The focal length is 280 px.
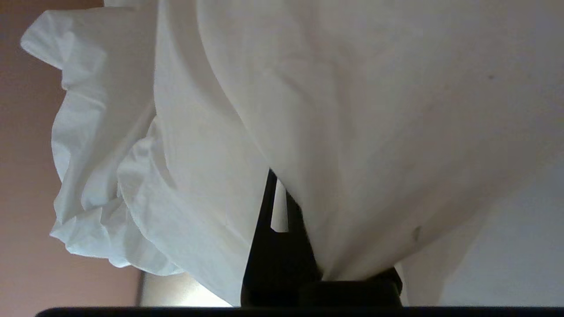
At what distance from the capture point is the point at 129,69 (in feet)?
1.70

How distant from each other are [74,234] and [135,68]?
1.077 ft

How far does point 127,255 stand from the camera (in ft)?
1.59

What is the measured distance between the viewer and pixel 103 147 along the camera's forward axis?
51.7 centimetres

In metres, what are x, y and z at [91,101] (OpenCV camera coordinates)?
(-0.348, -0.104, 0.508)

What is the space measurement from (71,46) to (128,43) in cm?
9.6

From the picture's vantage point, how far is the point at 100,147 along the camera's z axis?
51.5cm

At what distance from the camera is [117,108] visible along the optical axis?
0.51 meters

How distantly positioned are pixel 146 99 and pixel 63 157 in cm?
19.4

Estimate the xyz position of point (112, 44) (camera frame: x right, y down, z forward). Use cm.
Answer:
(-31.1, -20.8, 51.0)

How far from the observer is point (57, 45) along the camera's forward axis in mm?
518

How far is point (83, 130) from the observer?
1.693 ft

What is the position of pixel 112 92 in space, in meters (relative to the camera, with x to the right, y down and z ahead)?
(-0.309, -0.121, 0.508)

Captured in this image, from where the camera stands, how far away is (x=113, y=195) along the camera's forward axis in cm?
53.6

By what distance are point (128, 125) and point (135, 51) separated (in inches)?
5.39

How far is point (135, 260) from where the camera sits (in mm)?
485
